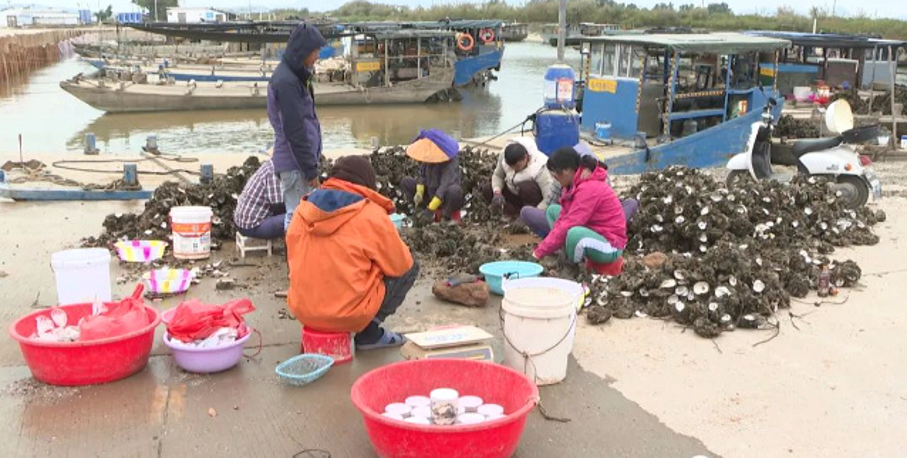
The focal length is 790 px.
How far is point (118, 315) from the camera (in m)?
3.717
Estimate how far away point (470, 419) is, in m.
3.125
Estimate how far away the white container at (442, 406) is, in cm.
315.0
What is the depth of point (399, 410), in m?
3.215
